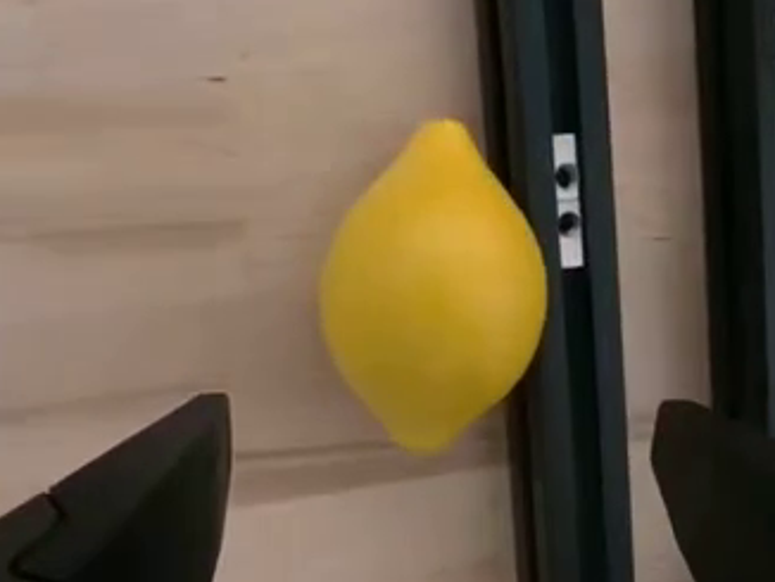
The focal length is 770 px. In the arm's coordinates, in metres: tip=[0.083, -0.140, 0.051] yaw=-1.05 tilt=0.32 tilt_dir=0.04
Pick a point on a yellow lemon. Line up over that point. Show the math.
Yellow lemon: at (433, 288)
Spot straight below the gripper: (388, 385)
Gap right in the image ~ 0.008 m
Gap up in the image ~ 0.018 m
Image right, in the arm's axes = (cos(yaw), sin(yaw)) = (cos(-1.05), sin(-1.05)) = (0.498, -0.867)
Image up, in the arm's axes = (-sin(yaw), cos(yaw)) = (0.867, 0.498)
Move = gap right * image right + gap up * image up = 0.008 * (0.498, -0.867) + 0.018 * (0.867, 0.498) = (0.020, 0.002) m
Goal = tip + move = (0.083, -0.140) + (0.020, 0.002) = (0.103, -0.138) m
Length of the move = sqrt(0.020**2 + 0.002**2) = 0.02010 m
Lined up already (within 0.02 m)? 0.02010 >= 0.02, so no
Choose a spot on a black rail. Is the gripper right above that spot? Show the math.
Black rail: at (543, 222)
Spot straight below the gripper: (388, 385)
Gap right in the image ~ 0.035 m
Gap up in the image ~ 0.032 m
Image right, in the arm's axes = (cos(yaw), sin(yaw)) = (cos(-1.05), sin(-1.05)) = (0.498, -0.867)
Image up, in the arm's axes = (-sin(yaw), cos(yaw)) = (0.867, 0.498)
Move = gap right * image right + gap up * image up = 0.035 * (0.498, -0.867) + 0.032 * (0.867, 0.498) = (0.045, -0.014) m
Goal = tip + move = (0.083, -0.140) + (0.045, -0.014) = (0.128, -0.154) m
Length of the move = sqrt(0.045**2 + (-0.014)**2) = 0.047 m
Lined up (within 0.02 m)? 0.047 >= 0.02, so no
